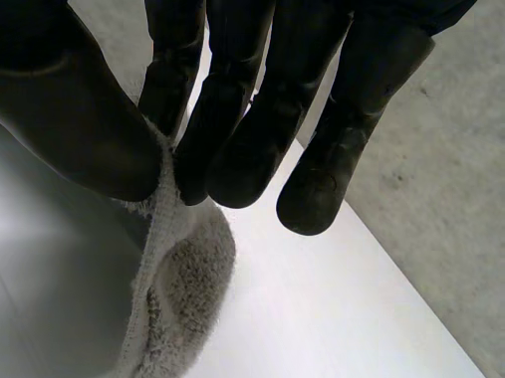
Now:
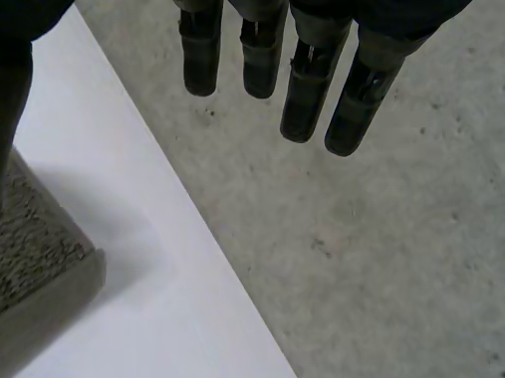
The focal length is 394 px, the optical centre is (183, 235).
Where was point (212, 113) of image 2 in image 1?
[400, 178]
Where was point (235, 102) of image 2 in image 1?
[422, 166]
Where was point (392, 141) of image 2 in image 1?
out of view
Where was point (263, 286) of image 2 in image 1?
[468, 328]
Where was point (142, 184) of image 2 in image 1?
[352, 253]
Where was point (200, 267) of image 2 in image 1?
[407, 316]
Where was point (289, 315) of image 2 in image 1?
[502, 357]
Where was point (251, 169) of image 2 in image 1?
[444, 222]
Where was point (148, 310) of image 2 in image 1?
[381, 359]
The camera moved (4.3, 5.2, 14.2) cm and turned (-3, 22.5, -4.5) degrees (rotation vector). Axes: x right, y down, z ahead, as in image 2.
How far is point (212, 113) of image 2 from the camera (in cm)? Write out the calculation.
Same point in image 1: (400, 178)
Lens distortion: small
Without the rotation = (400, 178) rotated by (3, -22.5, 4.5) degrees = (232, 174)
Parallax in y = 174 - 113 = 61 px
Pixels from centre = 174 - 235 = -61 px
Depth = (focal length * move down - pixels from centre * move ahead) / parallax = (394 * 5.2 - (-61) * 14.2) / 61 = (2048.8 - (-866.2)) / 61 = 2915 / 61 = 47.8 cm
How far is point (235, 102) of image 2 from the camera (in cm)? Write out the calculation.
Same point in image 1: (422, 166)
Lens distortion: small
Without the rotation = (422, 166) rotated by (3, -22.5, 4.5) degrees = (249, 166)
Parallax in y = 166 - 102 = 64 px
Pixels from centre = 166 - 235 = -69 px
Depth = (focal length * move down - pixels from centre * move ahead) / parallax = (394 * 5.2 - (-69) * 14.2) / 64 = (2048.8 - (-979.8)) / 64 = 3028.6 / 64 = 47.3 cm
